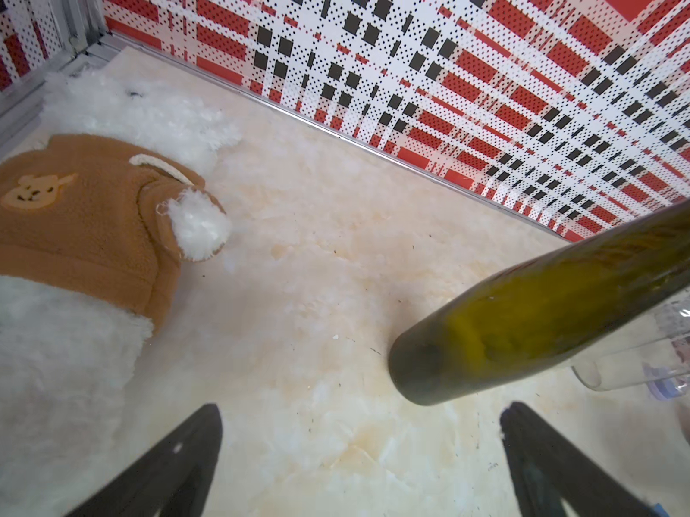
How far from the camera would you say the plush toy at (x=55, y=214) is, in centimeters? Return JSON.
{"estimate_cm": 18.3}
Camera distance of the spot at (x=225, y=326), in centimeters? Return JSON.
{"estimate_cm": 27.2}
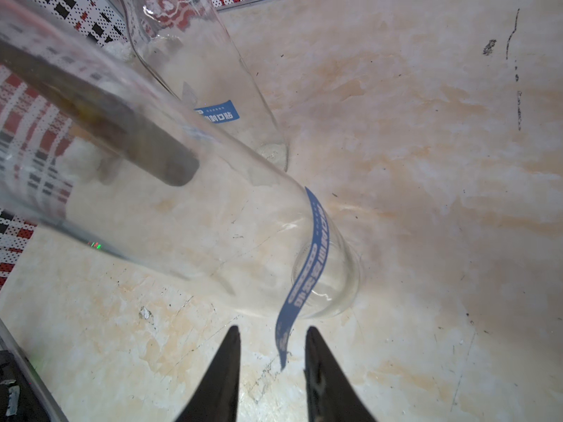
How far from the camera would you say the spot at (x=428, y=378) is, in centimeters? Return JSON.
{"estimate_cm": 20.1}
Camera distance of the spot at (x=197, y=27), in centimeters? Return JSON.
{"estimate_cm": 15.7}
